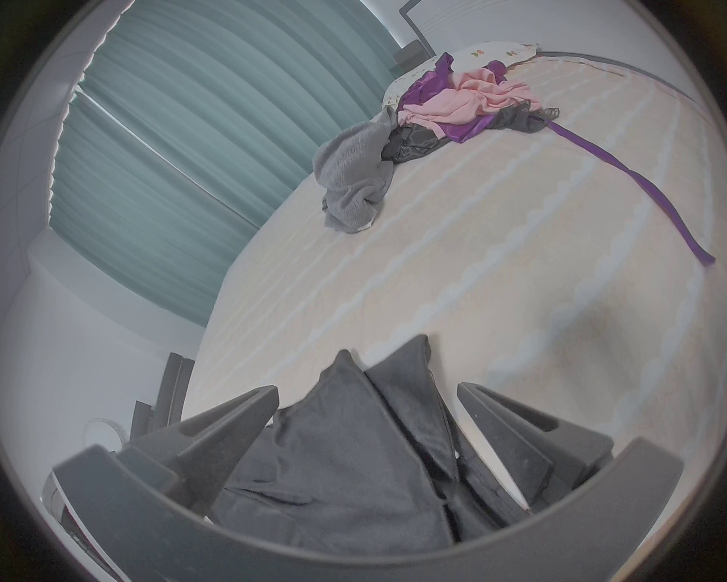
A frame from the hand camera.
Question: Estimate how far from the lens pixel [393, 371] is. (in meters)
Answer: 0.157

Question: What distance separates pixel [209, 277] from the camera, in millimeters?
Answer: 1679

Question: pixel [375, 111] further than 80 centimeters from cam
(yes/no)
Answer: yes

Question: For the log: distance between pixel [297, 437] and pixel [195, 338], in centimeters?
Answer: 274.0

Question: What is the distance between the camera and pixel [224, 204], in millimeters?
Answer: 1272

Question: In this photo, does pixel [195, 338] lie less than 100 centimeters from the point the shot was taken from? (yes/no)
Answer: no

